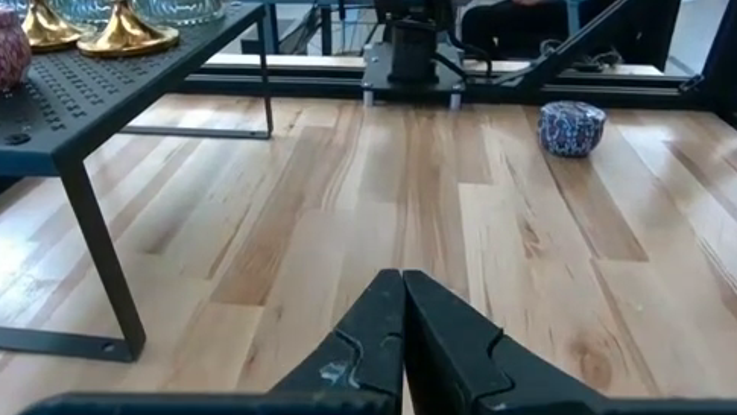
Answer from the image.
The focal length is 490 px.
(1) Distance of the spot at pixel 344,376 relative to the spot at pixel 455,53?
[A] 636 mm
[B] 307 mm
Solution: [A]
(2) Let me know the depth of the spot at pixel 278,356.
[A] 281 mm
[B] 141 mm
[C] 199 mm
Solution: [A]
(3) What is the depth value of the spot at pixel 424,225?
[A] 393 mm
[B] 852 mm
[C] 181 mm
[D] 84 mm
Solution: [A]
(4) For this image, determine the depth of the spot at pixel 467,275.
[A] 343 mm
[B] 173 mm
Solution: [A]
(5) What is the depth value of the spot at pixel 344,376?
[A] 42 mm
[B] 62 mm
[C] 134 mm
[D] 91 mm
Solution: [B]
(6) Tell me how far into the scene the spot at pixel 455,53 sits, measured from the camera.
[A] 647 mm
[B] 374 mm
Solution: [A]
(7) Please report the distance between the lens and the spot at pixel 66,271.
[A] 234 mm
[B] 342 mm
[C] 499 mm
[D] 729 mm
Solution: [B]
